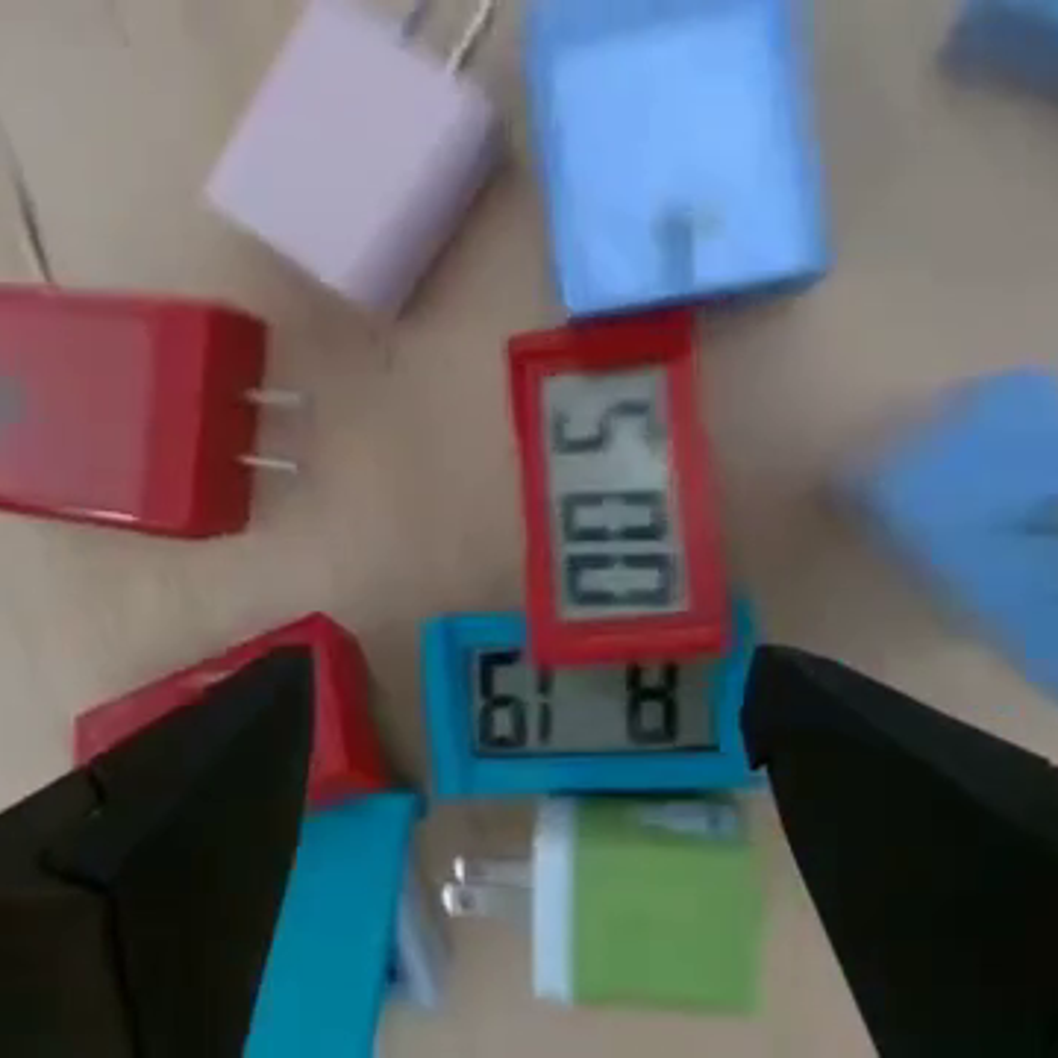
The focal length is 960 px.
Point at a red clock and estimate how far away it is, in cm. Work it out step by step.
Position in the image: (627, 601)
Edges: (603, 321), (631, 660)
Span in the image = sqrt((631 - 603)^2 + (660 - 321)^2) = 340 px
Actual span: about 5.9 cm
Distance from the camera = focal length * actual span / span in the image = 960 * 5.9 / 340 = 16.7 cm
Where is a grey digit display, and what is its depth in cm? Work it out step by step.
Position in the image: (615, 530)
Edges: (602, 373), (623, 616)
Span in the image = sqrt((623 - 602)^2 + (616 - 373)^2) = 244 px
Actual span: about 4.2 cm
Distance from the camera = focal length * actual span / span in the image = 960 * 4.2 / 244 = 16.5 cm
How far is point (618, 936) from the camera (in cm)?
15.8
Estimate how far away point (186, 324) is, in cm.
17.1
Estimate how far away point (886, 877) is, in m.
0.081
